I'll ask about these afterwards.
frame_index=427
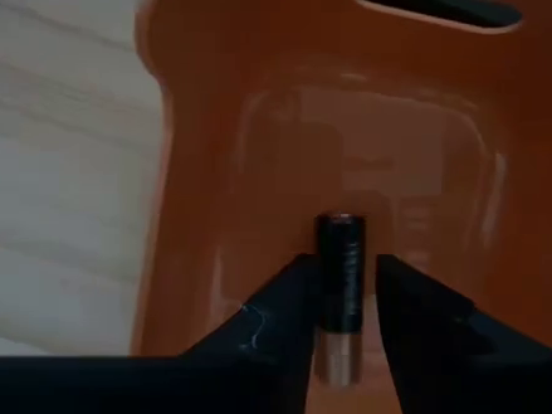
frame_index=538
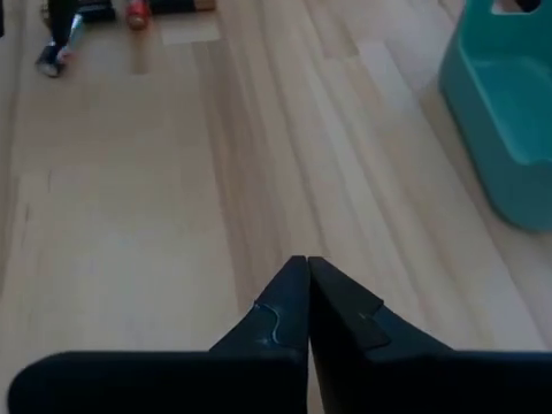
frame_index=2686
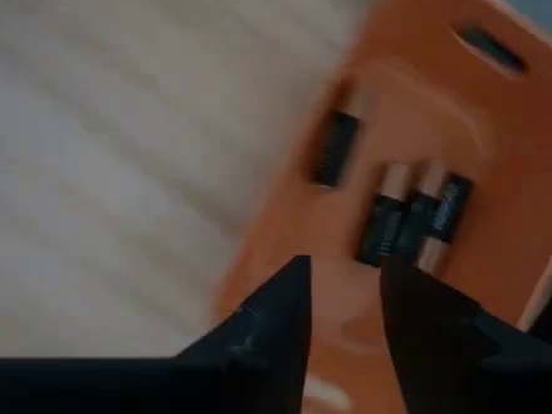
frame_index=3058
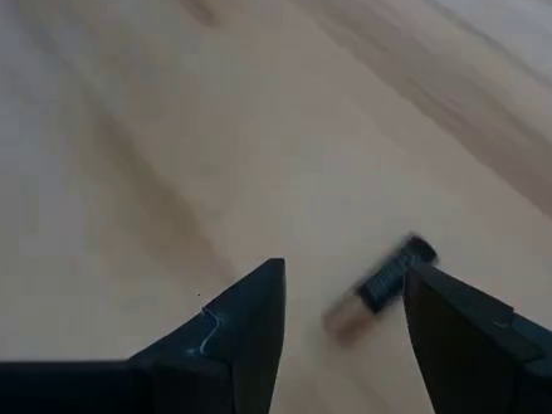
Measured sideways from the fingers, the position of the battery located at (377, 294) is 1.7cm right.
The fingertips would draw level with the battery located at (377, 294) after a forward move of 4.0cm.
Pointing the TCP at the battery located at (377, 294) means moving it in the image down.
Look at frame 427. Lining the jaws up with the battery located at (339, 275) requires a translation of 0.1cm left and 0.0cm down.
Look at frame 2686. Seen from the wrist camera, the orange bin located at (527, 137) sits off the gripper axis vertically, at 2.0cm up.
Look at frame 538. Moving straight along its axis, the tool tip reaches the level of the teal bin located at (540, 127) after 15.3cm.
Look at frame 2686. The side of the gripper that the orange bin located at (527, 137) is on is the right.
